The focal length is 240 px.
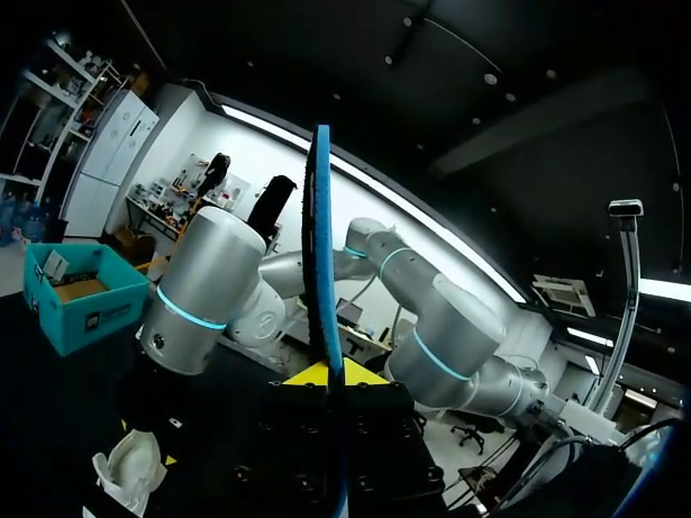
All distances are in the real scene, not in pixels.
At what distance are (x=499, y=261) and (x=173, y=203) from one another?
5228mm

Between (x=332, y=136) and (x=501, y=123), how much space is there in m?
2.151

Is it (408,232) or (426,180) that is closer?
(426,180)

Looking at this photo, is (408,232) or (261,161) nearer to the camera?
(261,161)

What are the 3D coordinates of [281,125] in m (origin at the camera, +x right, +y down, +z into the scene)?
(-0.844, -1.810, 2.753)

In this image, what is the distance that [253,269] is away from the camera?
249 millimetres

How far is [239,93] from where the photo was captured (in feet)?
8.596

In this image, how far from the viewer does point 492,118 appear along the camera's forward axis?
1.520 meters

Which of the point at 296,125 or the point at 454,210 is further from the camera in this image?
the point at 454,210

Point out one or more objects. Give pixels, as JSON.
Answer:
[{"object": "insole", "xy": [321, 252]}]

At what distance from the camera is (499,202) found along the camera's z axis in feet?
9.735

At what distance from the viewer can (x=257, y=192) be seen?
10.101 ft

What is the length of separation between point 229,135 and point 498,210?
434.8 centimetres

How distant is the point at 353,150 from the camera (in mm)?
2957

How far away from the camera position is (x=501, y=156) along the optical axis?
2172 millimetres

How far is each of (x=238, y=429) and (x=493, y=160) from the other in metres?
3.264

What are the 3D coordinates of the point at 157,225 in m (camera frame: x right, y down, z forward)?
(-2.845, -0.551, 2.762)

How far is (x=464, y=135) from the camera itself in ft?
6.593
